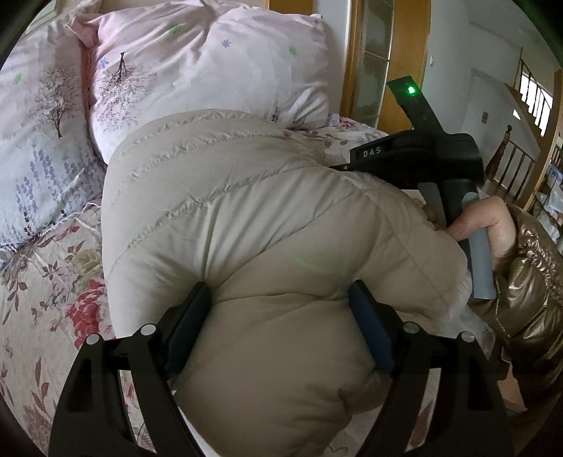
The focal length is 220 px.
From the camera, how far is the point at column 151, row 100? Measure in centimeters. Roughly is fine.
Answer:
24 cm
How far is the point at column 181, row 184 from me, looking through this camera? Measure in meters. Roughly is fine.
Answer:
0.11 m
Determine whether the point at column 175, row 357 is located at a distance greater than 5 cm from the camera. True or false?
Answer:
true
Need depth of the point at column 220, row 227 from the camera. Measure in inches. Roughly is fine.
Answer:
4 in
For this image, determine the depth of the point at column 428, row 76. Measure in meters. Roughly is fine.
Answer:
1.05 m
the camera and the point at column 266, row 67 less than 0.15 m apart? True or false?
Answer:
false
